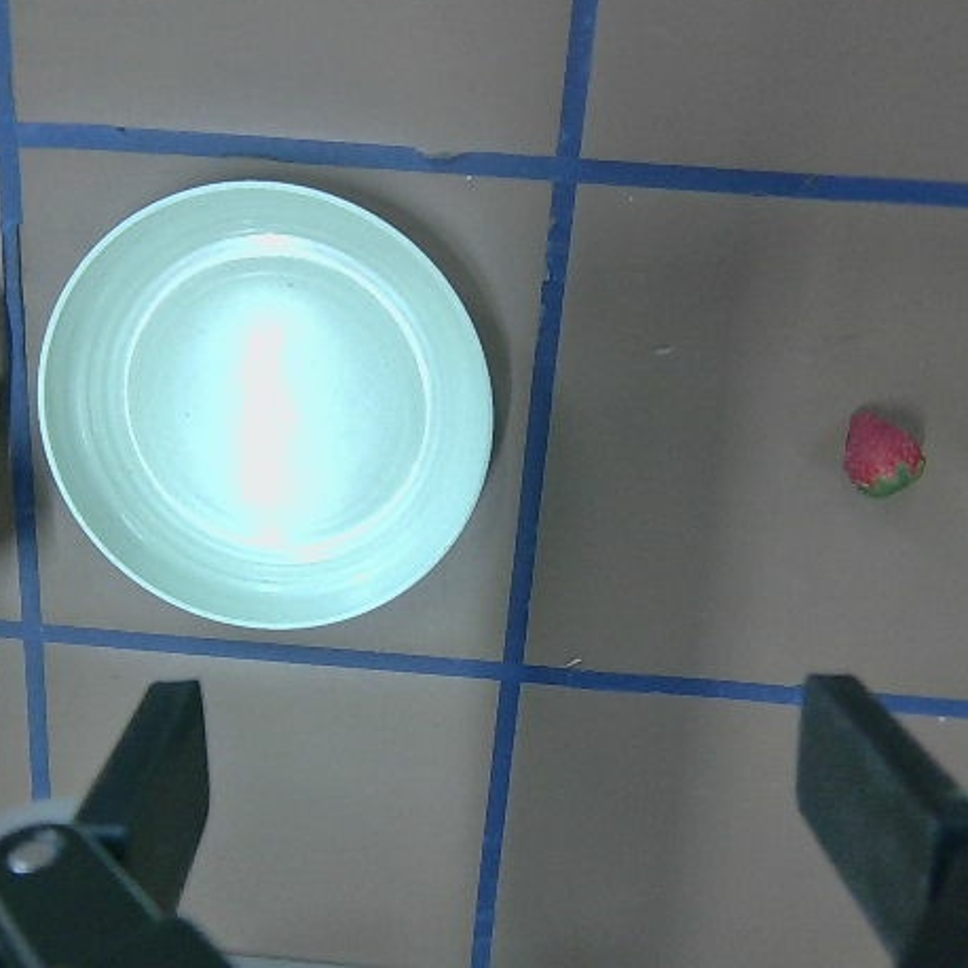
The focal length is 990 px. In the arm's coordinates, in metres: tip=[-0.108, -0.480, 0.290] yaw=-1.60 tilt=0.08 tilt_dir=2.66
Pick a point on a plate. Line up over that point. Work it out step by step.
Plate: at (265, 392)
Spot straight below the gripper: (492, 364)
Offset right in the picture ≈ -0.101 m
Offset up in the picture ≈ -0.011 m
Picture right, in the arm's axes = (cos(yaw), sin(yaw)) = (cos(-1.60), sin(-1.60)) = (-0.029, -1.000)
Picture up, in the arm's axes = (-sin(yaw), cos(yaw)) = (1.000, -0.029)
Move = offset right · picture right + offset up · picture up = -0.101 · (-0.029, -1.000) + (-0.011) · (1.000, -0.029) = (-0.008, 0.101) m
Goal = tip + move = (-0.108, -0.480) + (-0.008, 0.101) = (-0.116, -0.379) m
Distance to move = √((-0.008)² + 0.101²) = 0.101 m
Lined up to begin with (within 0.02 m)? 0.101 ≥ 0.02, so no
